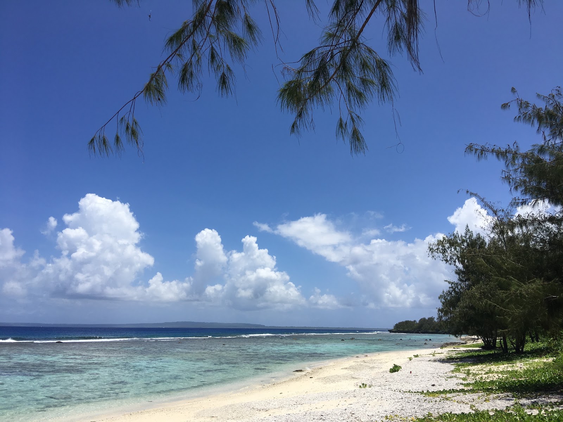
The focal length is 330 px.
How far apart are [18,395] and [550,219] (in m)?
18.7

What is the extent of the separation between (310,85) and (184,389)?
51.1 ft

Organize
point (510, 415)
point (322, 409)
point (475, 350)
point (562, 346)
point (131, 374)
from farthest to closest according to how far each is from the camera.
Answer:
point (475, 350), point (131, 374), point (562, 346), point (322, 409), point (510, 415)

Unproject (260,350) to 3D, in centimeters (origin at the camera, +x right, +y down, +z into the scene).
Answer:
(-243, 1594, 3741)

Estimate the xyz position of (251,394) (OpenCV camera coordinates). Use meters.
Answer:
(-1.22, 7.51, 13.44)

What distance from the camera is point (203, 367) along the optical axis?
22688 mm

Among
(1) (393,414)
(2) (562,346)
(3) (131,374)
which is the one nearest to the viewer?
(1) (393,414)

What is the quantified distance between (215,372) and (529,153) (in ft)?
64.5

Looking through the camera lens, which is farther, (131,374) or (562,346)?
(131,374)

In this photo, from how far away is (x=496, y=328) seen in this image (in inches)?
623

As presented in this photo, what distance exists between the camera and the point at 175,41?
3910 mm

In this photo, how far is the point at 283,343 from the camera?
171 ft

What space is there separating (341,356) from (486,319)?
17.9 m

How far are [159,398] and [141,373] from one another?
23.4 ft

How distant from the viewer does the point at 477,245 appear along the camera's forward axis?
17.6 meters

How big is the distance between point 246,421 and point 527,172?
854 centimetres

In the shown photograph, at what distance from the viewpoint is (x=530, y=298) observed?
6.86 m

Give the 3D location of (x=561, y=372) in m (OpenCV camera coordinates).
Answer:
(7.42, 4.29, 8.69)

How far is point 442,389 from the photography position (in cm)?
938

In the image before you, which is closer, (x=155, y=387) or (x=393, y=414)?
(x=393, y=414)

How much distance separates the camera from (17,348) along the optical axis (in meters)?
34.4

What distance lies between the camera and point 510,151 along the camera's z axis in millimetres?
7816
